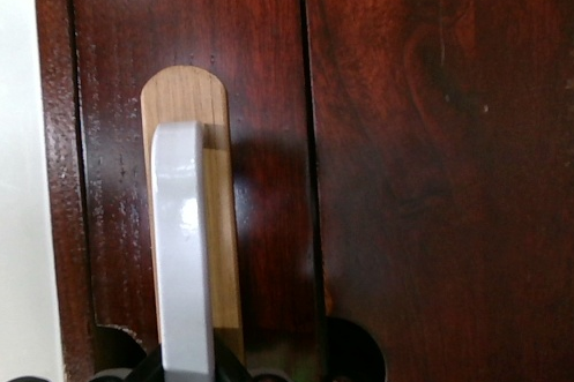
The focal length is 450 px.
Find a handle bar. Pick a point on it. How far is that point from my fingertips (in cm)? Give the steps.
Where the fingertips would meet: at (190, 326), depth ≈ 16.3 cm
Handle bar: at (180, 281), depth ≈ 11.8 cm
Ahead = object depth − fingertip depth = 11.8 − 16.3 = -4.5 cm
Right of the fingertips ≈ 0.1 cm
Down from the fingertips ≈ -2.6 cm
Straight-line distance = √(ahead² + right² + down²) = √((-4.5)² + 0.1² + (-2.6)²) = 5.2 cm
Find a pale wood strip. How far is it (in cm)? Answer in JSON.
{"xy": [223, 269], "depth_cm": 14.6}
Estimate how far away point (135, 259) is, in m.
0.160
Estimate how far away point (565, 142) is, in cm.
14.7
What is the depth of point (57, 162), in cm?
16.0
